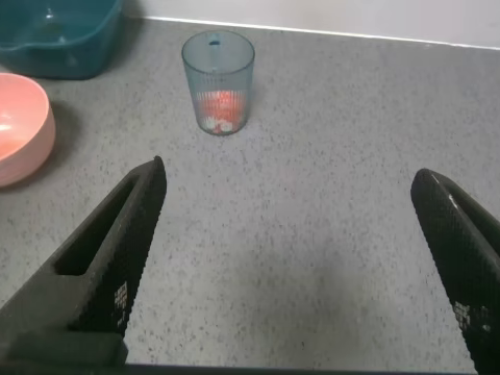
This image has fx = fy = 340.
Point to any cup, then give the depth in centimeters.

(x=218, y=80), 38 cm

